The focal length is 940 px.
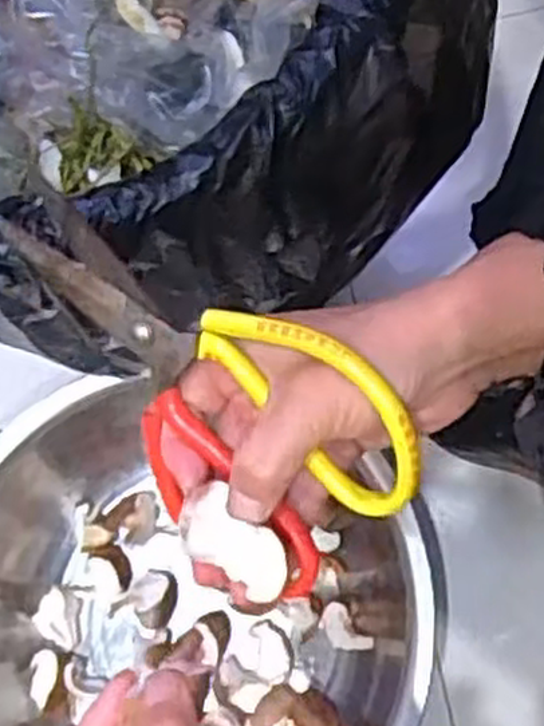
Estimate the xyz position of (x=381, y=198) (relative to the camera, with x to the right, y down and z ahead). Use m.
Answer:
(0.070, -0.105, 0.589)

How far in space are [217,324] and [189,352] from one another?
2.0cm

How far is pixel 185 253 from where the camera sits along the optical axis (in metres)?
0.437

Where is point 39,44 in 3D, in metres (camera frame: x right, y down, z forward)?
(-0.159, -0.218, 0.630)

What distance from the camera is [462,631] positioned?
91.9 cm

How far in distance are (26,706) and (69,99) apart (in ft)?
1.544

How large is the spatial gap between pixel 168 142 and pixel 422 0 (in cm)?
24.7

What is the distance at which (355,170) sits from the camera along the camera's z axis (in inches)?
22.42

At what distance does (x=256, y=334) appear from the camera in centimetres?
34.8

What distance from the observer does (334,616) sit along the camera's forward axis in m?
0.786

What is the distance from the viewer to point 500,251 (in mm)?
354

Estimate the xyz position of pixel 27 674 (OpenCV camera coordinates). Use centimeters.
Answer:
(-19.1, 23.9, 81.7)

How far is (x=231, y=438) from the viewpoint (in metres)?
0.393

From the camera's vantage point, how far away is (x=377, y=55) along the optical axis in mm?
442

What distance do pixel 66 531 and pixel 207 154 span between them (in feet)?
1.656

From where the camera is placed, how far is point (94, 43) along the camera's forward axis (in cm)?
61.1

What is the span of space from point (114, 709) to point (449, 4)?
0.380 metres
